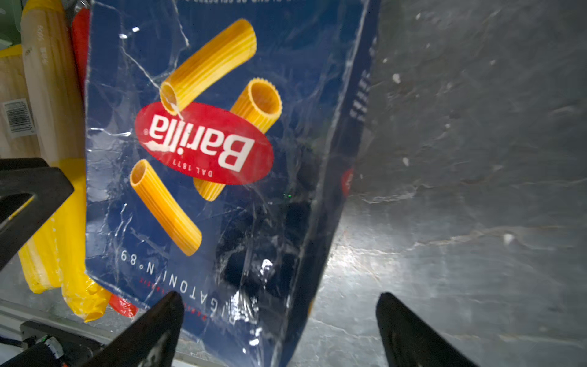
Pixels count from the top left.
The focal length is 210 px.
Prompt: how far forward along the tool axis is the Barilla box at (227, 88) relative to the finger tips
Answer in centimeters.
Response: 4.0

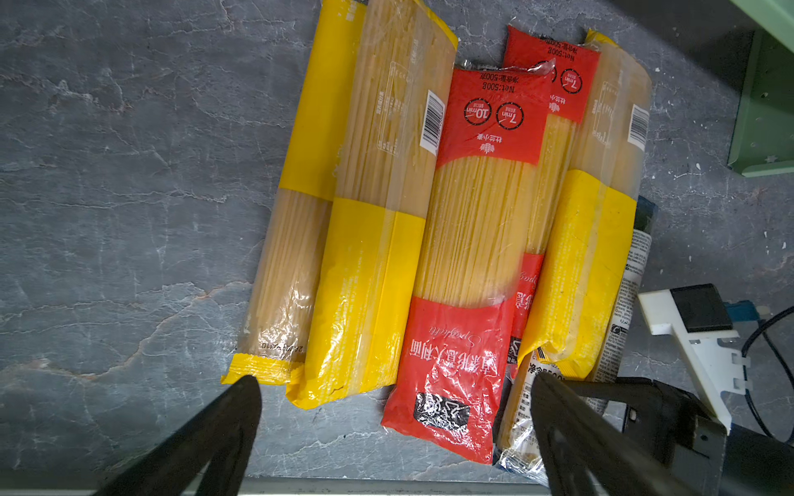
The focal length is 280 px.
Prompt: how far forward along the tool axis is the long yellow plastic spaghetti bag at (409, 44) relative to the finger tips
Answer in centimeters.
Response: 15.9

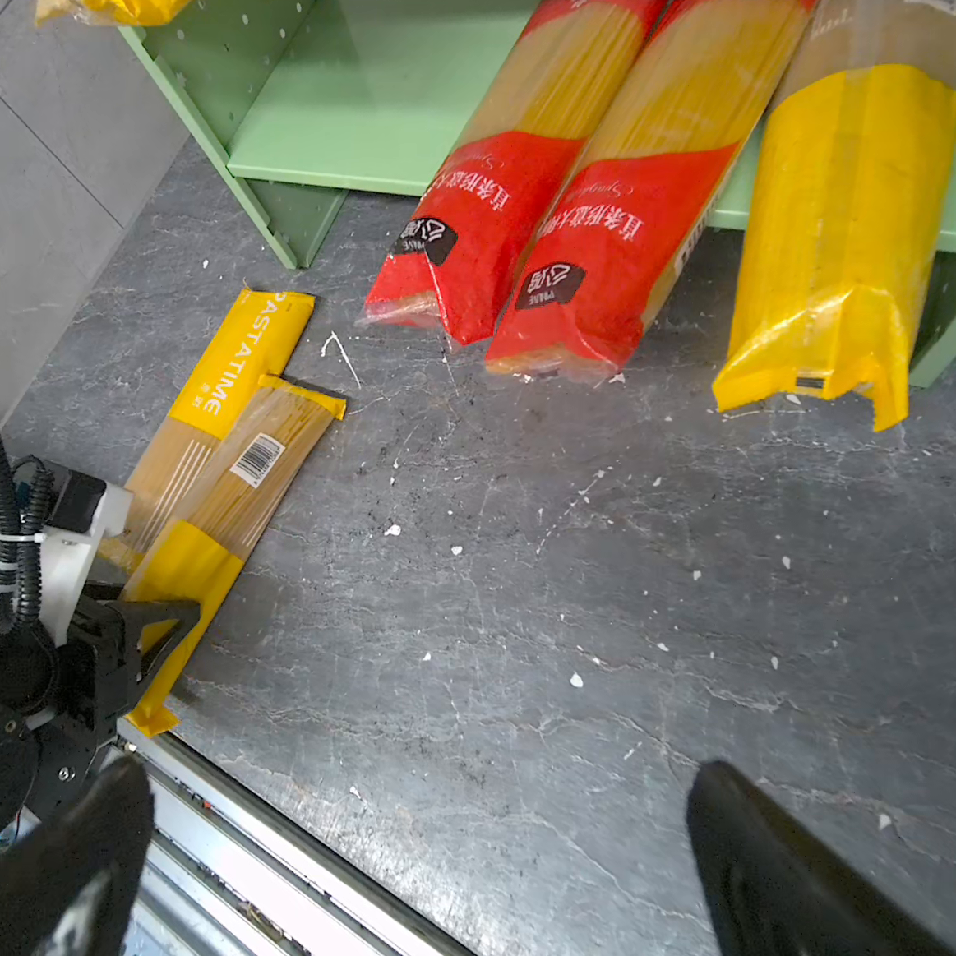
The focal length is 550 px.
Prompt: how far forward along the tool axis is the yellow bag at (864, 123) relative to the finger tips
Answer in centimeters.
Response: 21.7

